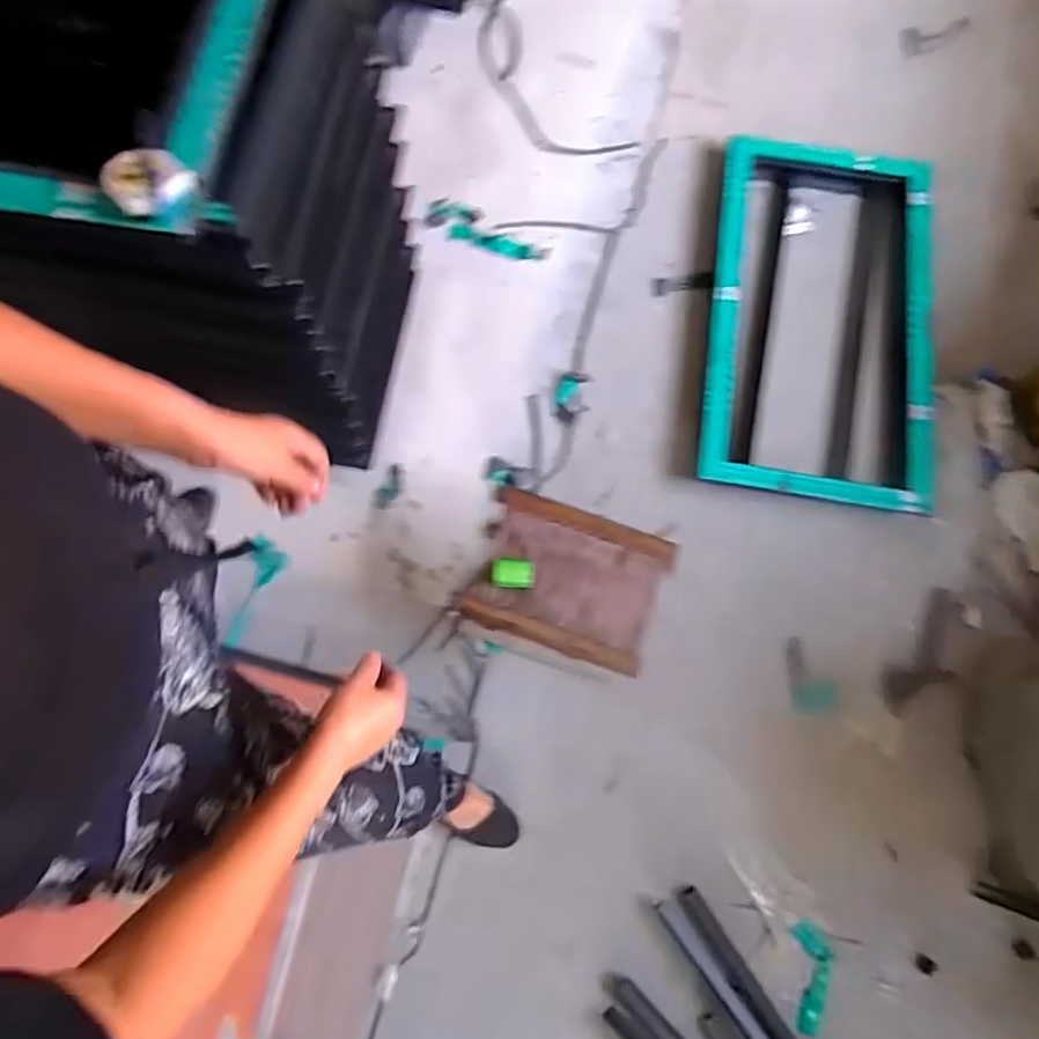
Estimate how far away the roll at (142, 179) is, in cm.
67.2
